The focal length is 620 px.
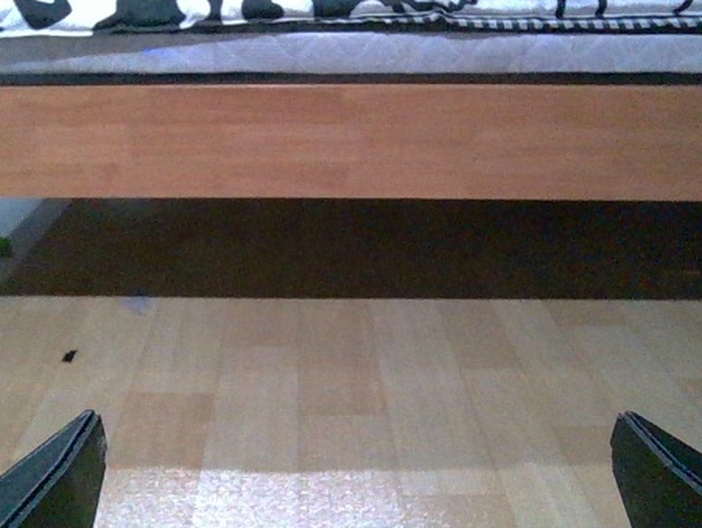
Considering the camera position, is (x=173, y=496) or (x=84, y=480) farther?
(x=173, y=496)

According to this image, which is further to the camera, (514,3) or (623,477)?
(514,3)

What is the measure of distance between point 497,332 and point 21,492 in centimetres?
104.6

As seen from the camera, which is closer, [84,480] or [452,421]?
[84,480]

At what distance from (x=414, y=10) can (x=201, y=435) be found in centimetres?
65.5

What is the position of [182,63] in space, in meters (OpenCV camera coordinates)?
(-0.236, -0.281, 0.866)

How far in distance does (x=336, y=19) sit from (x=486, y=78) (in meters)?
0.229

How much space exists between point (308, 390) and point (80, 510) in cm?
86.0

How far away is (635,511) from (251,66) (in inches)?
33.91

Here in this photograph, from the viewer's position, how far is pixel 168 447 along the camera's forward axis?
809mm

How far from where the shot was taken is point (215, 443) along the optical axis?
82.5 centimetres

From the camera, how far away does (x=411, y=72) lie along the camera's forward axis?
35.57 inches

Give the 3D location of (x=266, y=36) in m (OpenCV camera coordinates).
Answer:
(-0.117, -0.312, 0.860)

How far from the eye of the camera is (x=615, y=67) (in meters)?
0.927

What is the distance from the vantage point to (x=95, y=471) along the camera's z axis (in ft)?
0.306

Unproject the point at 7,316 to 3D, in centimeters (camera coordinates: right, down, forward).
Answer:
(-61.2, 9.3, 105.2)

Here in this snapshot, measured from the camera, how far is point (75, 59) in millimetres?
849

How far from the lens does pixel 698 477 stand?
85mm

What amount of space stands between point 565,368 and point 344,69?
1.879 feet

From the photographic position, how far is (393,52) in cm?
88.8

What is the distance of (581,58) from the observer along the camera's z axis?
91.7 cm
